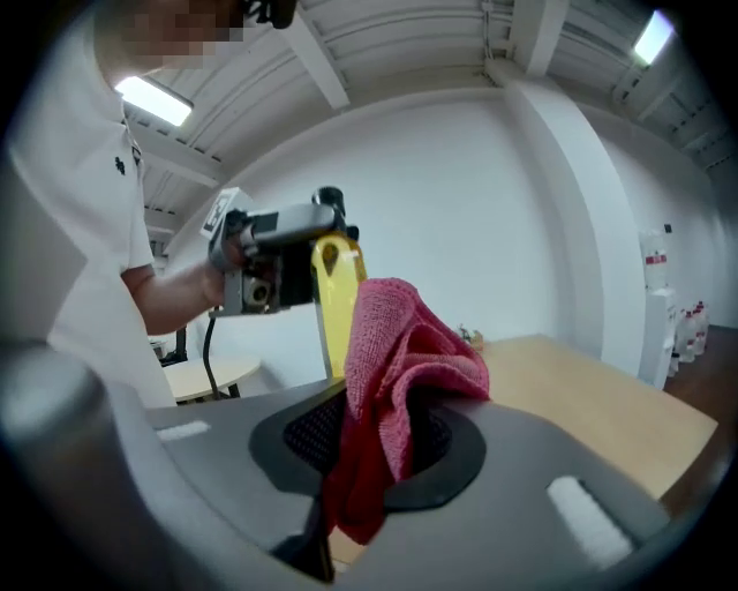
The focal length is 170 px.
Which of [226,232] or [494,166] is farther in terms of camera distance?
[494,166]

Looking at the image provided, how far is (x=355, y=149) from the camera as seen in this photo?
1065mm

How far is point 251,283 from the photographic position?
15.7cm

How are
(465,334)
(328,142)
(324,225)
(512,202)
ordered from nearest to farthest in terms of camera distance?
(324,225) → (465,334) → (512,202) → (328,142)

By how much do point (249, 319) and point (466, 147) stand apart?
2.165 meters

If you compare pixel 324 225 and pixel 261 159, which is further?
pixel 261 159

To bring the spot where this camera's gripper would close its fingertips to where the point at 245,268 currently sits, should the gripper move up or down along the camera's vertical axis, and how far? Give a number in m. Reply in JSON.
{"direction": "up", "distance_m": 0.079}

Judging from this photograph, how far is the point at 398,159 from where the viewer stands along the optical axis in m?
0.984

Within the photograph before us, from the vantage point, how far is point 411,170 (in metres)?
0.964

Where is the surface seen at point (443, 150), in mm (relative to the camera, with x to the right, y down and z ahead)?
(478, -926, 899)

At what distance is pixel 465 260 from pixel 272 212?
3.254 ft

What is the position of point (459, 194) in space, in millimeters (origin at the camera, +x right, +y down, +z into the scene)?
(533, -584, 890)

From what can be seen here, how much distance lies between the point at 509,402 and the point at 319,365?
113.7cm

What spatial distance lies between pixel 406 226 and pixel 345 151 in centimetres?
78.1

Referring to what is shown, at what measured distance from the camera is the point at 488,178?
83.2cm

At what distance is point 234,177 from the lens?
1.467 m

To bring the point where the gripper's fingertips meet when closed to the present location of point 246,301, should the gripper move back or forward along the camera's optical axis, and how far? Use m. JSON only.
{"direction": "forward", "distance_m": 0.051}

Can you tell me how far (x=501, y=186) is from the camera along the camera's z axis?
0.812 metres

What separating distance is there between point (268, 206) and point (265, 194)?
14.0 cm

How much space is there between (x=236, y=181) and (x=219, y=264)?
2.206m

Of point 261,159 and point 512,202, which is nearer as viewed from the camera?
point 512,202

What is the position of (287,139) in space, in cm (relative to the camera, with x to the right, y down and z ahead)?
(-78.3, -146.1, 124.2)

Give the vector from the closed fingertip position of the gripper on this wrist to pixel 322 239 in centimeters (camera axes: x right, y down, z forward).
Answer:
(-3.2, -9.7, 3.1)

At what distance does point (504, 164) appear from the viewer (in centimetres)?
79.1

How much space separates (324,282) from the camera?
13.5cm

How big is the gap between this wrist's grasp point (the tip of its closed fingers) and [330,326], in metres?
0.045

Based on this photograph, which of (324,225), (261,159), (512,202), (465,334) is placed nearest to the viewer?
(324,225)
